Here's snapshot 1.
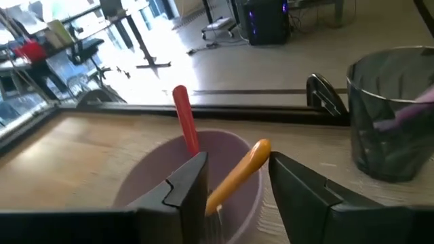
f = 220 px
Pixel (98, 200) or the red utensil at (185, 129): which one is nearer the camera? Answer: the red utensil at (185, 129)
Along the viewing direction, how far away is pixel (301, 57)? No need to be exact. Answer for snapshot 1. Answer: roughly 8 feet
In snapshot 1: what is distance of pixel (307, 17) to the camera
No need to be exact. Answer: roughly 10 feet
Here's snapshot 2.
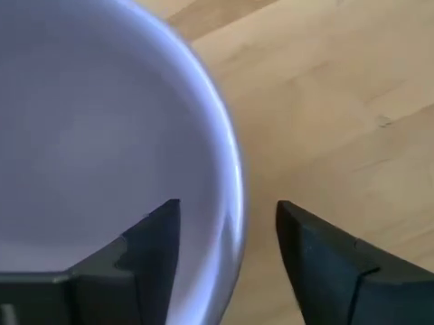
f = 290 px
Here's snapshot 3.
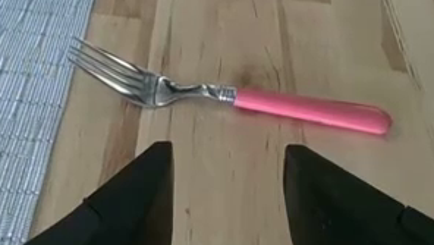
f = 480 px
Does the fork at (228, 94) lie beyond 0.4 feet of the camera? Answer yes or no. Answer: yes
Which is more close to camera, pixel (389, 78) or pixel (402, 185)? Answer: pixel (402, 185)
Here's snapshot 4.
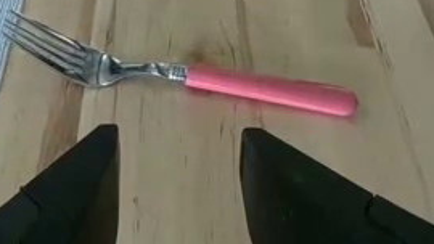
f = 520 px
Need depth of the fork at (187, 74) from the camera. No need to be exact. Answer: roughly 1 foot
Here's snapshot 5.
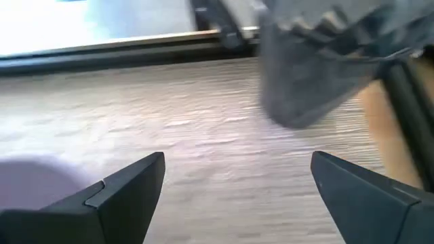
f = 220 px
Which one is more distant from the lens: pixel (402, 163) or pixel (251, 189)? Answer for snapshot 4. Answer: pixel (402, 163)
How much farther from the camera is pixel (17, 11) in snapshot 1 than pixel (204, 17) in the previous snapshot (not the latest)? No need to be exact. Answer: 7 feet
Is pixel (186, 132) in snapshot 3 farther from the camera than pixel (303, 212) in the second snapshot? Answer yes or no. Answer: yes
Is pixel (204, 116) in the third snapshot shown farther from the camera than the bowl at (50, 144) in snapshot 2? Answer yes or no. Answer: yes
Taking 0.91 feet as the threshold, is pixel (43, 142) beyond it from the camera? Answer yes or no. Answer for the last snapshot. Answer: no
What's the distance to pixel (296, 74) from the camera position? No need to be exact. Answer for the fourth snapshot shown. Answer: roughly 1 foot
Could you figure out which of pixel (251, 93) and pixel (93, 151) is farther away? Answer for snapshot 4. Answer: pixel (251, 93)
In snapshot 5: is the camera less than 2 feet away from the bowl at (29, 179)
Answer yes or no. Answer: yes
